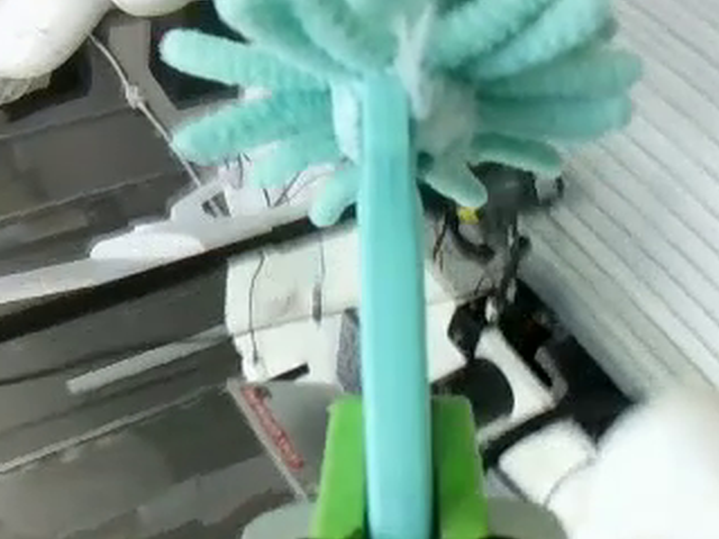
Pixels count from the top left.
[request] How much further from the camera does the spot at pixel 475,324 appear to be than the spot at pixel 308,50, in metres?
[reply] Just about 0.75 metres.
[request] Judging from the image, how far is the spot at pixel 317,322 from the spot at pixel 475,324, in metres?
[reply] Roughly 0.35 metres in a straight line.
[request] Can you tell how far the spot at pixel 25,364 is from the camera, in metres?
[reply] Looks like 2.94 metres.
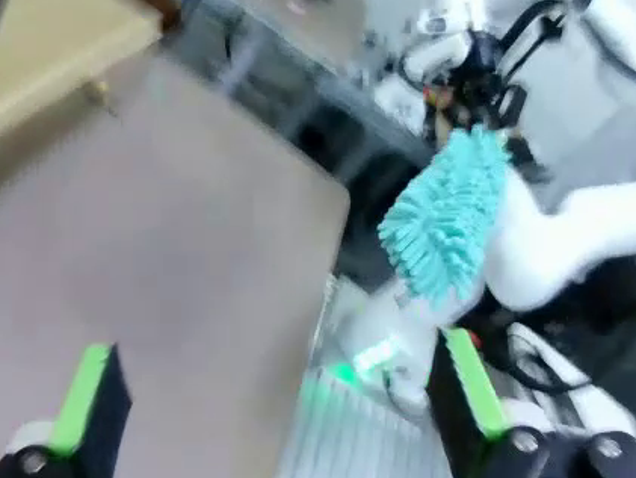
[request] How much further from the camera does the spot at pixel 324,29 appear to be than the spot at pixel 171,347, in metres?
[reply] Just about 1.41 metres.
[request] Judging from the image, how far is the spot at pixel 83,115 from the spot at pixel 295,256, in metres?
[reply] Roughly 0.35 metres in a straight line.
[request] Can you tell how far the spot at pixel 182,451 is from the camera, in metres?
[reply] Looks like 0.48 metres.
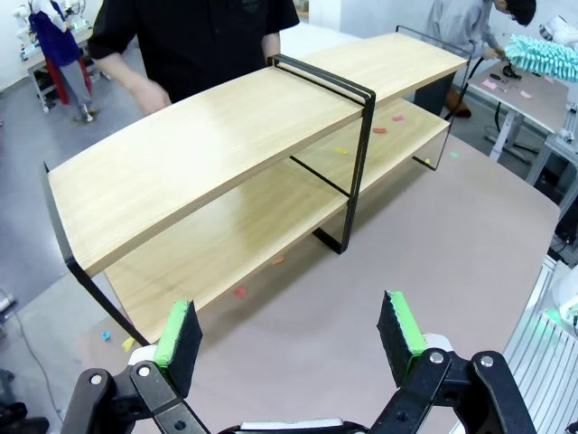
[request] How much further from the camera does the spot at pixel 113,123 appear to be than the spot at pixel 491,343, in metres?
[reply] Just about 2.14 metres.
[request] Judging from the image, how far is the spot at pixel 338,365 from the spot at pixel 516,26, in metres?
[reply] Roughly 3.31 metres in a straight line.
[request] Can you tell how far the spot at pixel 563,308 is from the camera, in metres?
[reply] Looks like 0.66 metres.
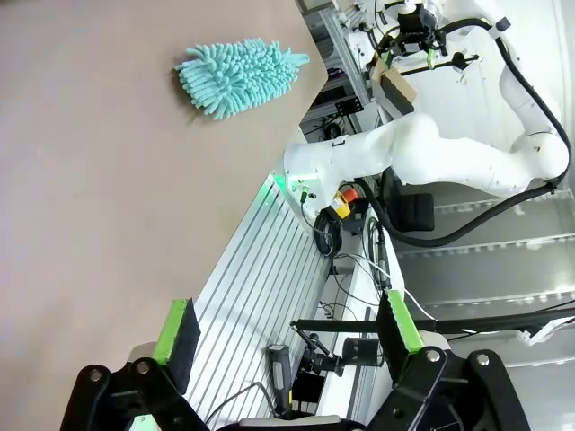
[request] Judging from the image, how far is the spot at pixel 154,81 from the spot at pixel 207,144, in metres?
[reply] Roughly 0.11 metres in a straight line.
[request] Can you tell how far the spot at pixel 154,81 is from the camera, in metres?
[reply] Looks like 0.35 metres.
